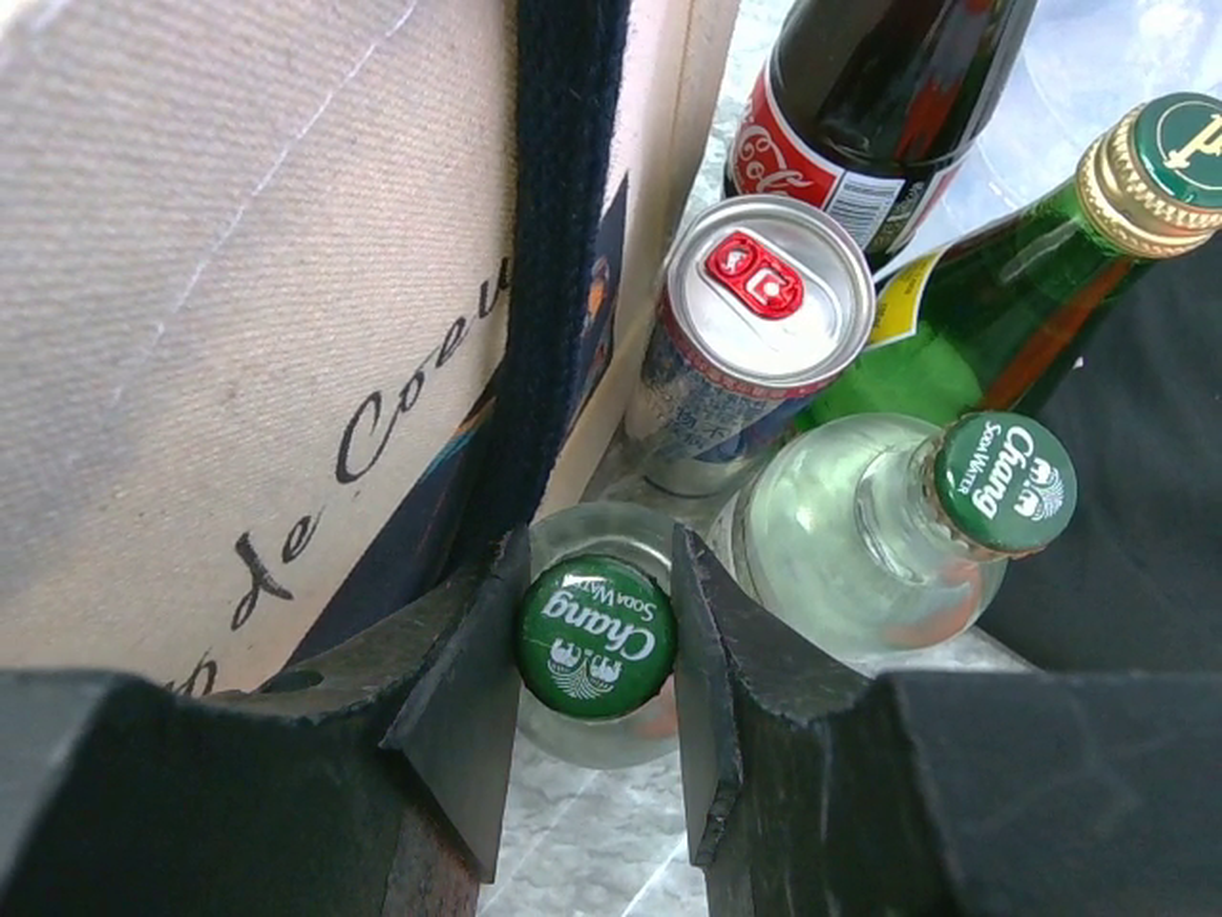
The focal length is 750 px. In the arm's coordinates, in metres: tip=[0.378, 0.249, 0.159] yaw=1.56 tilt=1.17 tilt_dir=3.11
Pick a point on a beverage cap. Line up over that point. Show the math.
Beverage cap: pixel (596, 621)
Spot straight below the gripper: (593, 614)
Error right in the image ≈ 0.000 m
Error up in the image ≈ -0.016 m
Image right, in the arm's axes = (cos(yaw), sin(yaw)) = (cos(1.56), sin(1.56)) = (0.011, 1.000)
Image up, in the arm's axes = (-sin(yaw), cos(yaw)) = (-1.000, 0.011)
Move = error right * image right + error up * image up = 0.000 * (0.011, 1.000) + (-0.016) * (-1.000, 0.011) = (0.016, 0.000) m
Goal = tip + move = (0.378, 0.249) + (0.016, 0.000) = (0.394, 0.249) m
Distance to move = sqrt(0.016^2 + 0.000^2) = 0.016 m
Already lined up (within 0.02 m)? 0.016 < 0.02, so yes
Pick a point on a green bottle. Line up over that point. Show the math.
Green bottle: pixel (986, 319)
Spot straight below the gripper: (593, 614)
Error right in the image ≈ 0.096 m
Error up in the image ≈ 0.062 m
Image right, in the arm's axes = (cos(yaw), sin(yaw)) = (cos(1.56), sin(1.56)) = (0.011, 1.000)
Image up, in the arm's axes = (-sin(yaw), cos(yaw)) = (-1.000, 0.011)
Move = error right * image right + error up * image up = 0.096 * (0.011, 1.000) + 0.062 * (-1.000, 0.011) = (-0.061, 0.097) m
Goal = tip + move = (0.378, 0.249) + (-0.061, 0.097) = (0.317, 0.346) m
Distance to move = sqrt((-0.061)^2 + 0.097^2) = 0.115 m
Already lined up (within 0.02 m)? 0.115 >= 0.02, so no
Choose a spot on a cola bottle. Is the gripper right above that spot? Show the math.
Cola bottle: pixel (875, 94)
Spot straight below the gripper: (593, 614)
Error right in the image ≈ 0.059 m
Error up in the image ≈ 0.099 m
Image right, in the arm's axes = (cos(yaw), sin(yaw)) = (cos(1.56), sin(1.56)) = (0.011, 1.000)
Image up, in the arm's axes = (-sin(yaw), cos(yaw)) = (-1.000, 0.011)
Move = error right * image right + error up * image up = 0.059 * (0.011, 1.000) + 0.099 * (-1.000, 0.011) = (-0.098, 0.060) m
Goal = tip + move = (0.378, 0.249) + (-0.098, 0.060) = (0.280, 0.309) m
Distance to move = sqrt((-0.098)^2 + 0.060^2) = 0.115 m
Lined up (within 0.02 m)? 0.115 >= 0.02, so no
